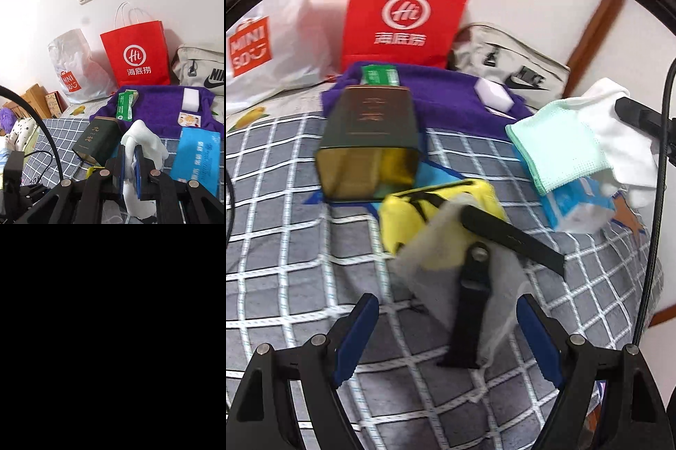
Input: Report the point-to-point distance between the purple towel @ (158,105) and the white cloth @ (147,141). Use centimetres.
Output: 30.8cm
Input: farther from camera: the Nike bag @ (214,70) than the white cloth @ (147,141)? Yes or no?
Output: yes
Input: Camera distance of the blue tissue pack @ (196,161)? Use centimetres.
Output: 15.6cm
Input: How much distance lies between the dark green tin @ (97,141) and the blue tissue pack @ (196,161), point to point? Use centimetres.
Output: 20.7cm
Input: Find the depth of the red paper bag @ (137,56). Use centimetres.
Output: 41.6cm
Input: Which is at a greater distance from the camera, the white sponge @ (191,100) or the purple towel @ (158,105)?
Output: the purple towel
